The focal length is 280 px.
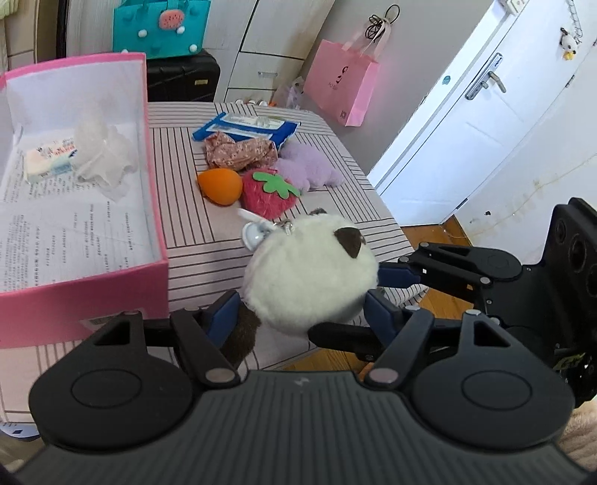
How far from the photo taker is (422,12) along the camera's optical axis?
63.7 centimetres

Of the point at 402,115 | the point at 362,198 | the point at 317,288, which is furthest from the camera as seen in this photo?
the point at 402,115

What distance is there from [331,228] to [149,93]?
848 mm

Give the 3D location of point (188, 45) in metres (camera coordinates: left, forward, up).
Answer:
(0.354, 0.684, 0.584)

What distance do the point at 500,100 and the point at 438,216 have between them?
88.9cm

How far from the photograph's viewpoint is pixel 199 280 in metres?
0.246

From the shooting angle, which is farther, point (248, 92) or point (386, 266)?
point (248, 92)

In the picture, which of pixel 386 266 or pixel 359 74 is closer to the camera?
pixel 386 266

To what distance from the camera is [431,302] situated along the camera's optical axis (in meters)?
1.279

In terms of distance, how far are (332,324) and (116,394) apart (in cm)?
12.1

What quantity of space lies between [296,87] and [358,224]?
1.014m

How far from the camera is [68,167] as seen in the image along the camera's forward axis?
236 millimetres

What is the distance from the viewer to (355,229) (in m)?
0.158

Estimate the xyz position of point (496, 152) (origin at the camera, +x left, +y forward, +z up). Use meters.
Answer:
(-1.020, 1.149, 0.409)

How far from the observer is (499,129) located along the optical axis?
984 mm

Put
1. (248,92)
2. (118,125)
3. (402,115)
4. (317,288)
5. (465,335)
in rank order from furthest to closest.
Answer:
(248,92)
(402,115)
(118,125)
(317,288)
(465,335)

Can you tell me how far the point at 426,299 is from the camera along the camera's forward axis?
128.7 centimetres

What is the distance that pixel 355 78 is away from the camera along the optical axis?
849 mm

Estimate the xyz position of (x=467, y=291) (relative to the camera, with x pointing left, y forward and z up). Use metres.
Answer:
(-0.114, 0.162, -0.042)

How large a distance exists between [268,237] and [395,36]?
3.154ft

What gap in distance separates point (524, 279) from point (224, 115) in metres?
0.422

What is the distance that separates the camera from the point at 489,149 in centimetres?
110.4
